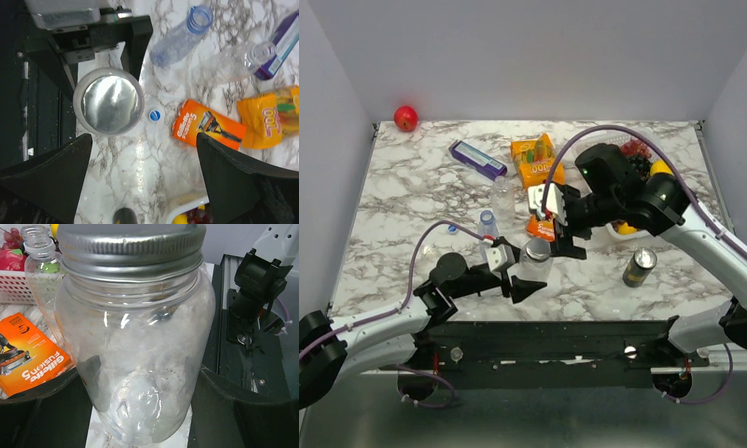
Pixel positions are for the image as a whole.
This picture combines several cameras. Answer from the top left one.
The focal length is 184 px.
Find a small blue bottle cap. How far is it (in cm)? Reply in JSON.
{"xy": [154, 115], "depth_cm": 42.6}
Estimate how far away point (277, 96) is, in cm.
43.9
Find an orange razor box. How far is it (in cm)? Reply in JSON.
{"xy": [208, 127], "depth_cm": 44.8}
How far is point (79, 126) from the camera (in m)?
0.410
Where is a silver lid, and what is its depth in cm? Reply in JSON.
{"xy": [108, 100], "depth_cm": 15.8}
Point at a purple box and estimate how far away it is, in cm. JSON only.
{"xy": [285, 42], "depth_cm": 46.3}
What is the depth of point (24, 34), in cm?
37.9
